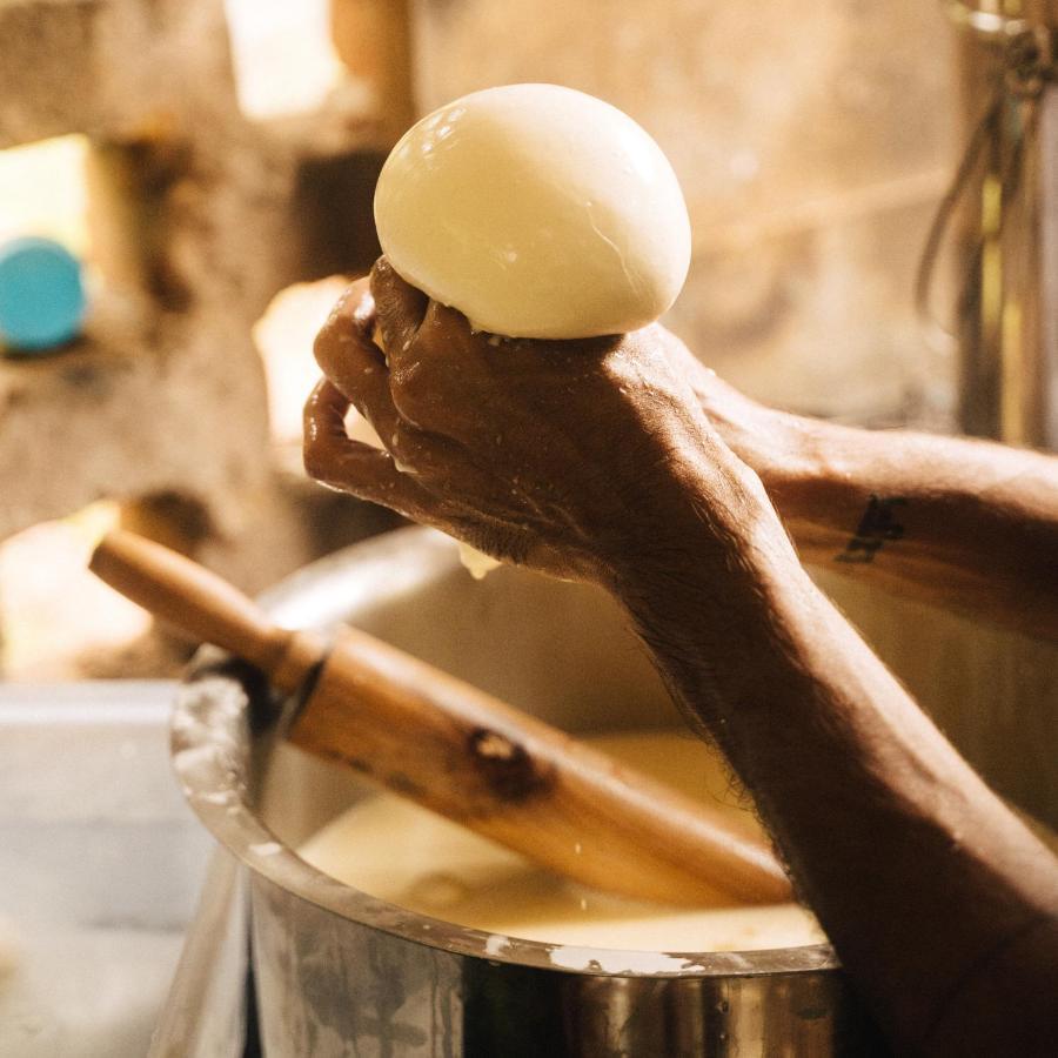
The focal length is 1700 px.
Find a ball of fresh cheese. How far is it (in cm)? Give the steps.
Pixel: (535, 214)
Opposite edges: (382, 174), (688, 254)
Size in pixels = √((688 - 382)² + (254 - 174)²) = 316 px
Actual size ≈ 11.3 cm
Depth = focal length × actual size / size in pixels = 1700 × 11.3 / 316 = 60.8 cm
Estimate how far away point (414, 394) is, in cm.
61.7
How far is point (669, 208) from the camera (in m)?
0.626
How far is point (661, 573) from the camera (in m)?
0.605
